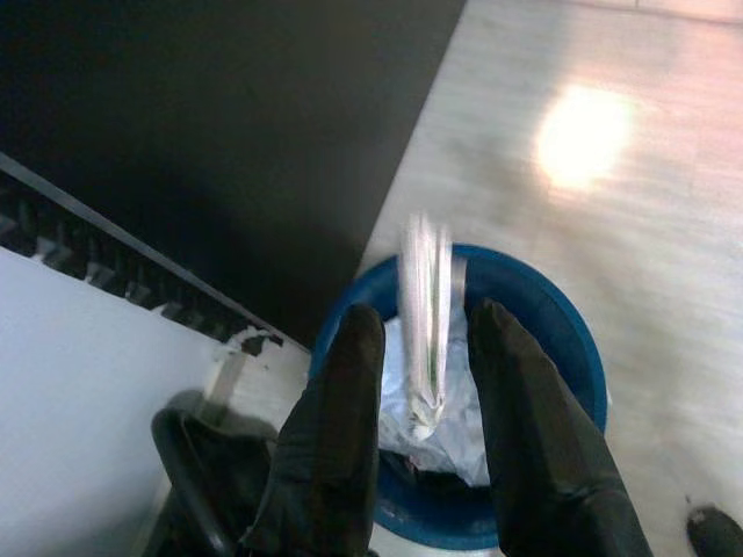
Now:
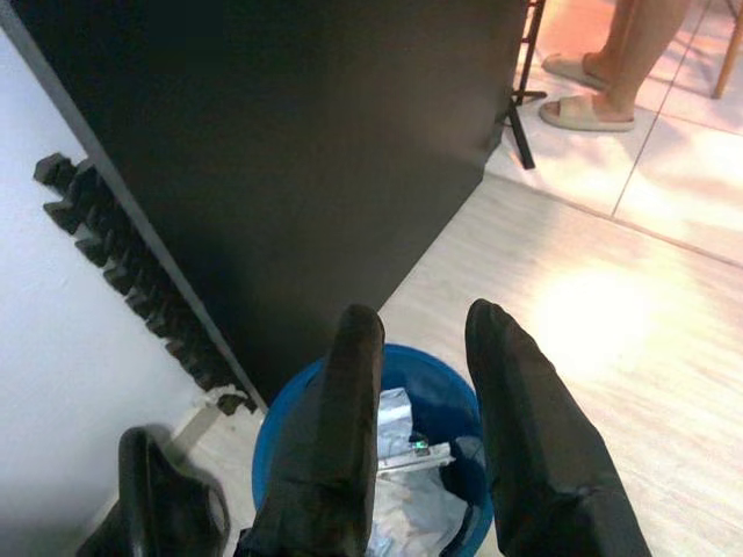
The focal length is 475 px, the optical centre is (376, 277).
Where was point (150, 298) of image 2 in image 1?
[119, 271]
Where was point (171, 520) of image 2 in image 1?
[237, 490]
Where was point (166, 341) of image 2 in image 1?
[160, 309]
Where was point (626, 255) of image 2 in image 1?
[660, 54]
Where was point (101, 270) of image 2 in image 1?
[37, 258]
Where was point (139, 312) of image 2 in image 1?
[114, 290]
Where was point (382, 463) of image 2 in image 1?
[447, 373]
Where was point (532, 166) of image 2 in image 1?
out of view
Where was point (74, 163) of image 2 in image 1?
out of view
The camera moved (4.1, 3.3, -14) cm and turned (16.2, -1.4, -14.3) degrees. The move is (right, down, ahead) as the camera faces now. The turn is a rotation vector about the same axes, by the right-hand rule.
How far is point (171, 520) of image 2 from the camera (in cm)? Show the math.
In image 1: (237, 490)
Lens distortion: small
With the camera's turn undone = (237, 490) rotated by (-16.2, 1.4, 14.3) degrees = (151, 625)
Parallax in y = 625 − 520 = 105 px
Pixels from centre = 625 − 277 = 348 px
Depth = (focal length × move down − pixels from centre × move ahead) ÷ parallax = (475 × 3.3 − 348 × (-14)) ÷ 105 = (1567.5 − (-4872)) ÷ 105 = 6439.5 ÷ 105 = 61.3 cm
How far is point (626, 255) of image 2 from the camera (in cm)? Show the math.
In image 1: (660, 54)
Lens distortion: small
With the camera's turn undone = (660, 54) rotated by (-16.2, 1.4, 14.3) degrees = (685, 271)
Parallax in x = 685 − 626 = 59 px
Pixels from centre = 685 − 376 = 309 px
Depth = (focal length × move right − pixels from centre × move ahead) ÷ parallax = (475 × 4.1 − 309 × (-14)) ÷ 59 = (1947.5 − (-4326)) ÷ 59 = 6273.5 ÷ 59 = 106.3 cm
